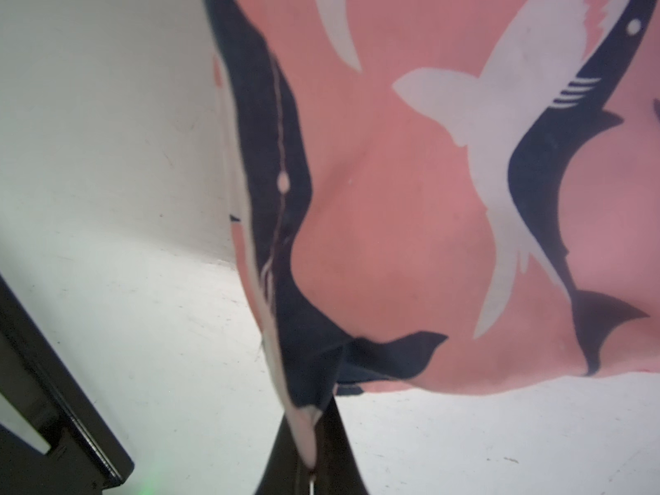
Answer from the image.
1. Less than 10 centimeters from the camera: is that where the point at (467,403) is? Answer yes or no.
no
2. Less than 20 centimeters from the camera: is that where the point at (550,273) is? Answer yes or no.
yes
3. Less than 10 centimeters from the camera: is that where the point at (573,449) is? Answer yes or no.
no
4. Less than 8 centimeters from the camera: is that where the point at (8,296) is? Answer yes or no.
no
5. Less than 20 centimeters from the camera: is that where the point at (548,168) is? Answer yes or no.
yes
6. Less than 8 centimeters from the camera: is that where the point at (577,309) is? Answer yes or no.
no
